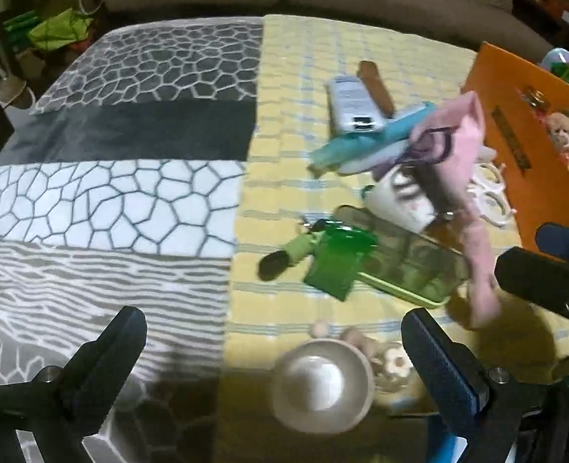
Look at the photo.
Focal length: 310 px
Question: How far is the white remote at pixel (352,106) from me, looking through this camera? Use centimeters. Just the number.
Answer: 25.4

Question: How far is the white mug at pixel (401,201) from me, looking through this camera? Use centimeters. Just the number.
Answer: 21.4

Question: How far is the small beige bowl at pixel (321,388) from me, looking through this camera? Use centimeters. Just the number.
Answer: 13.3

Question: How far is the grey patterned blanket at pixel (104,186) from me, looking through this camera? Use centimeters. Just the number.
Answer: 24.3

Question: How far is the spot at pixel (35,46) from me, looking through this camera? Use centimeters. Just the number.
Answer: 79.9

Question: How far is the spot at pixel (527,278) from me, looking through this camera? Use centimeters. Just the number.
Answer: 9.4

